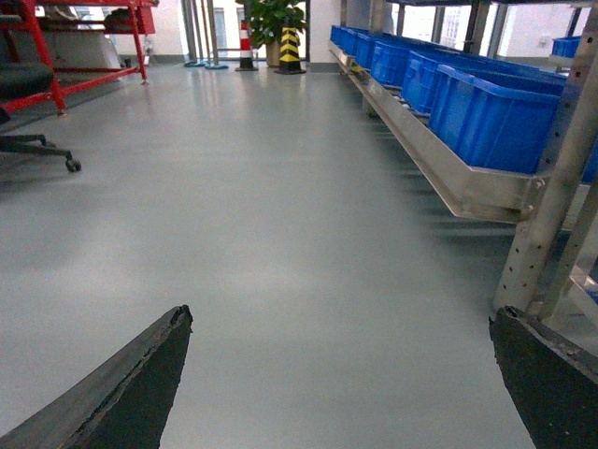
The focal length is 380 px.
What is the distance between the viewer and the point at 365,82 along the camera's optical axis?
1897 millimetres

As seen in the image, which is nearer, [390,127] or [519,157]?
[519,157]

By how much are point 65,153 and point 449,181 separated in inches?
65.76

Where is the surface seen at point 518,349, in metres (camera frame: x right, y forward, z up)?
(0.050, 0.088, -0.027)

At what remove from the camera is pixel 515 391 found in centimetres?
9.0

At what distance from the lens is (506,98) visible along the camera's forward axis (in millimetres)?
707

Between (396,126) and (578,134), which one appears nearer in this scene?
(578,134)

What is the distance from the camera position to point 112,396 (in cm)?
7.0

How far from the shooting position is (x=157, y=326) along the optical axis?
8.9cm

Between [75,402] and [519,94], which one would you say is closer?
[75,402]

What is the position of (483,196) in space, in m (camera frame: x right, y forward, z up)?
(0.361, 0.755, 0.073)

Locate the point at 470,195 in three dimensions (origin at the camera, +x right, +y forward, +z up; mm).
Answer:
(333, 753, 75)

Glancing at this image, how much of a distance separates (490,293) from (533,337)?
3.329 feet

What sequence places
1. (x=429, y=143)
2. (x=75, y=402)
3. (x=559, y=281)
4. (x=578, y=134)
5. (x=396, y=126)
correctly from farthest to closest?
(x=396, y=126) → (x=429, y=143) → (x=559, y=281) → (x=578, y=134) → (x=75, y=402)

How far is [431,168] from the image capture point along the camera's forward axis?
37.03 inches

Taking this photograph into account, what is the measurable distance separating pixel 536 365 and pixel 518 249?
82.2cm

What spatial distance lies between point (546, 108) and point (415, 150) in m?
0.382

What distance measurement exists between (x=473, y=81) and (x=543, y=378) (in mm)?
839

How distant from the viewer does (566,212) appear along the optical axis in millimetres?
727

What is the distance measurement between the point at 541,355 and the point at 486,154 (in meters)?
0.784

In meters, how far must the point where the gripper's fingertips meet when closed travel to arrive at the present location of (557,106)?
0.807

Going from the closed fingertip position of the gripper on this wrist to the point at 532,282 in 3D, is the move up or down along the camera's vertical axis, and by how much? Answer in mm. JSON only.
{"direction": "down", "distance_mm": 86}

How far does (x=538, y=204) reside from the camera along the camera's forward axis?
72.4 centimetres

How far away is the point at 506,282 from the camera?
83.9cm

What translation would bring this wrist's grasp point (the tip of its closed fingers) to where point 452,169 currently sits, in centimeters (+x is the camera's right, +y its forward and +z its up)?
(31.0, 70.7, 16.0)

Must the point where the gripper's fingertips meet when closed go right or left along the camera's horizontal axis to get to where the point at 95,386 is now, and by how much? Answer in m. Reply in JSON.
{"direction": "left", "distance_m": 0.049}

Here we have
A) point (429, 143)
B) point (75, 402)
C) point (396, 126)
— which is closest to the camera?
point (75, 402)
